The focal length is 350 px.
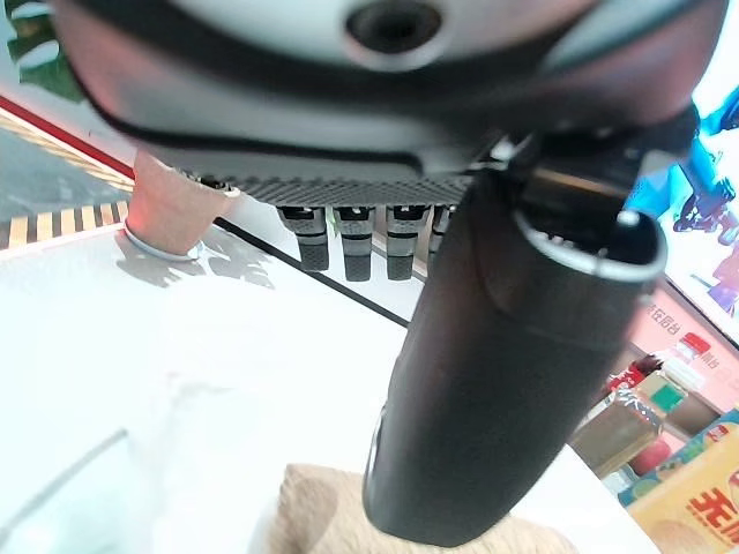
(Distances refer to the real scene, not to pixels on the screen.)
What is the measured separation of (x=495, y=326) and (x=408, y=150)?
32 mm

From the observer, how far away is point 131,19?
42 millimetres

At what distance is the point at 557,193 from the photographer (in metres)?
0.055

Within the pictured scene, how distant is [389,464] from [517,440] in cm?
3.5

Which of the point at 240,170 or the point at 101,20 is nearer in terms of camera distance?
the point at 101,20

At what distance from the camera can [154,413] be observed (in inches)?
8.27

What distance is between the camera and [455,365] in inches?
2.58

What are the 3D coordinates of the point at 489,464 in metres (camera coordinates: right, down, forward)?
(0.021, 0.035, 0.073)

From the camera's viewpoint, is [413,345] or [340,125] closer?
[340,125]

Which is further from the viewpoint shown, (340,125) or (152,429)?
(152,429)

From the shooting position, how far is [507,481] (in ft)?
0.243

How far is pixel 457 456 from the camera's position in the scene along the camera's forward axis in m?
0.074

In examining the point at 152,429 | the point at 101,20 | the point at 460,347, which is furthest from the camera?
the point at 152,429

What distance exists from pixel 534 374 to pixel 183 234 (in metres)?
1.119

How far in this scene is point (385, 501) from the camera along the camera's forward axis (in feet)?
0.298

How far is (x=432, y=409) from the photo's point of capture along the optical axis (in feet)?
0.239

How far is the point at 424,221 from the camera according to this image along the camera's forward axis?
0.142 meters

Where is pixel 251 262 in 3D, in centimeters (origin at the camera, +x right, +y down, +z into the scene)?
(-49.3, -10.6, 126.2)

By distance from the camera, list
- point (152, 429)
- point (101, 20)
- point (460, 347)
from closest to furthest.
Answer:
point (101, 20)
point (460, 347)
point (152, 429)

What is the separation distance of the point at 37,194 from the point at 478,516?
126.9 centimetres

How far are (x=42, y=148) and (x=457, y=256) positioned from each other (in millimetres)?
1504

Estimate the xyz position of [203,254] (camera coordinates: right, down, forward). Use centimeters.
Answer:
(-58.9, -12.0, 112.2)

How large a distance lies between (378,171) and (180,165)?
35mm
